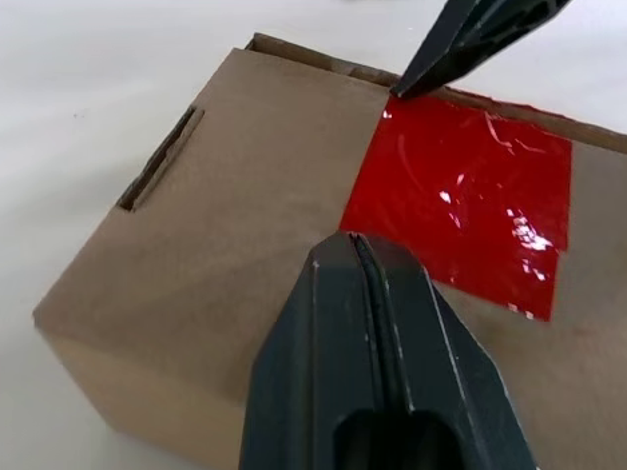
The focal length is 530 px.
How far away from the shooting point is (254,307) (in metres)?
0.096

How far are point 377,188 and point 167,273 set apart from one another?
0.159ft

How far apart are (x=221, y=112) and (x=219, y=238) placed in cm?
3.6

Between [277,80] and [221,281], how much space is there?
60 millimetres

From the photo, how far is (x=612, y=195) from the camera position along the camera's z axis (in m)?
0.119

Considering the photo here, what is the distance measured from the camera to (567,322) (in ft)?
0.328

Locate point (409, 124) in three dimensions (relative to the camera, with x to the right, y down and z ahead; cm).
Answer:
(2.3, -2.7, 12.7)

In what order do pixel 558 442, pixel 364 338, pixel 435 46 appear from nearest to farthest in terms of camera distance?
1. pixel 364 338
2. pixel 558 442
3. pixel 435 46

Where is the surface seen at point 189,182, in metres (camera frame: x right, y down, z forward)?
(-0.026, -0.011, 0.112)

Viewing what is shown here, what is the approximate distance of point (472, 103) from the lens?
0.439 feet

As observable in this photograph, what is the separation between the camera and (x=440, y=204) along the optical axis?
0.116m

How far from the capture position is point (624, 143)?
0.430 feet

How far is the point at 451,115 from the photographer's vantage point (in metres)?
0.130

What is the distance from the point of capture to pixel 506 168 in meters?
0.122

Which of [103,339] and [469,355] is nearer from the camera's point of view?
[469,355]

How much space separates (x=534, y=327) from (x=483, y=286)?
0.012 m

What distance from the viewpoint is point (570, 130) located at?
13.1 cm

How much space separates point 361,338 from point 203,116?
8.0 centimetres

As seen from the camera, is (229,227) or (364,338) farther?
(229,227)

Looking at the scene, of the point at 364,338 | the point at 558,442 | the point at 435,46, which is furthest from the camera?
the point at 435,46

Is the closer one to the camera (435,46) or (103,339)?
(103,339)

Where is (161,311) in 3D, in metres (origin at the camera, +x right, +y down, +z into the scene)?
(-0.027, 0.014, 0.094)

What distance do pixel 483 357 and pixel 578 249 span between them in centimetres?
5.9
